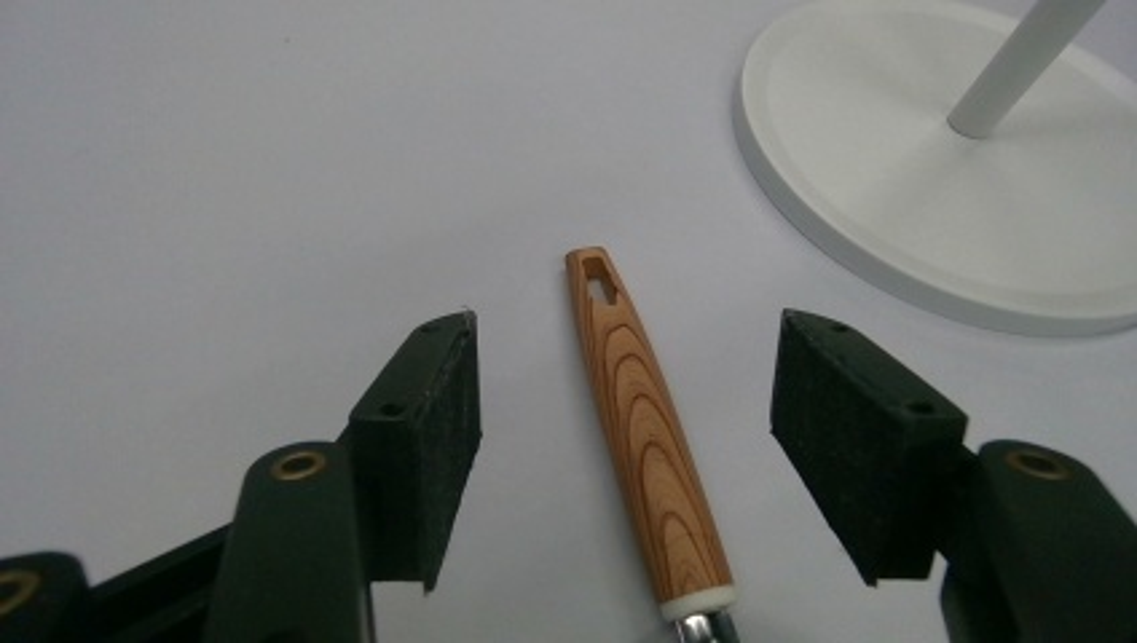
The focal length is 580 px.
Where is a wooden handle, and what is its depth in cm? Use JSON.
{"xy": [679, 547], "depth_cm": 14.8}
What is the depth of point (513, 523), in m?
0.166
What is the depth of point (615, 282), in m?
0.197
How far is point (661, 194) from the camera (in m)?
0.237
